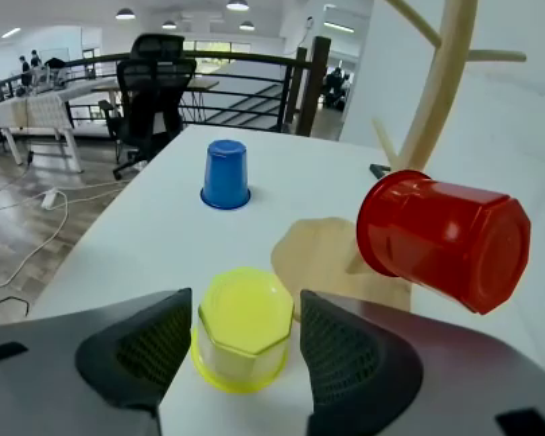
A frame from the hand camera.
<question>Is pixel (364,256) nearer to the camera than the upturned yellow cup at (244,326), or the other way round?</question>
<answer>upturned yellow cup at (244,326)</answer>
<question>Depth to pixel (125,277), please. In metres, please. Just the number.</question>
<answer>0.17</answer>
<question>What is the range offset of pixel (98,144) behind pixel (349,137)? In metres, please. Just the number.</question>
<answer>0.97</answer>
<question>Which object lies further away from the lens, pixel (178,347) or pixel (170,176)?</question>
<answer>pixel (170,176)</answer>
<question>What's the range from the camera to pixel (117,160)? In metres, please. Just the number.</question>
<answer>1.59</answer>
